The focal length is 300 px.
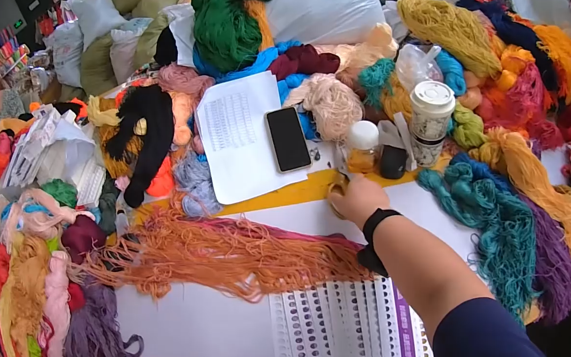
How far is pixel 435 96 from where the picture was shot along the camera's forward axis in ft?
1.588

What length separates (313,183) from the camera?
2.146 ft

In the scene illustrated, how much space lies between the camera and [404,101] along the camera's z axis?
0.627 m

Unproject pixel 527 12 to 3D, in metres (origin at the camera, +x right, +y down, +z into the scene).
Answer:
(0.986, -0.681, 0.780)

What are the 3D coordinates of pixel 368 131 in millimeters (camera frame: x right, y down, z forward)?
(167, -93, 582)

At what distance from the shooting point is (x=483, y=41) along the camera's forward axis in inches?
24.63

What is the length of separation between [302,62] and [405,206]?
1.431 ft

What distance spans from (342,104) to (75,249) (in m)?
0.721

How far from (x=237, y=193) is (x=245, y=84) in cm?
26.1

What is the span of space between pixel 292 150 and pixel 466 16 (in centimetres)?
63.3

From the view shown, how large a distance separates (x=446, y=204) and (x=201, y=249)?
51.2cm

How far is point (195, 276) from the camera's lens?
0.567 m

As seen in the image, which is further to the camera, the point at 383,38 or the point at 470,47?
the point at 383,38

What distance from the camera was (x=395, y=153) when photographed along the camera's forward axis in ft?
2.106

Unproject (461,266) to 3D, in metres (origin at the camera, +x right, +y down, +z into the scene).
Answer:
(0.194, 0.100, 0.282)

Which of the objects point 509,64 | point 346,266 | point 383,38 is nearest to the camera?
point 346,266

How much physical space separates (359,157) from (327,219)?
0.161 metres

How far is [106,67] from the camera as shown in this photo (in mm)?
2174

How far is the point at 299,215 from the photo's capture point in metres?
0.603

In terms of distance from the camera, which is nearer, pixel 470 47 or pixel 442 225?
pixel 442 225

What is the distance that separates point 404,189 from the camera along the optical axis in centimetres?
59.6

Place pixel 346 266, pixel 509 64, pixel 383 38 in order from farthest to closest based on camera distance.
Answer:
pixel 383 38, pixel 509 64, pixel 346 266

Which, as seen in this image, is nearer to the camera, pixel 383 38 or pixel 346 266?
pixel 346 266
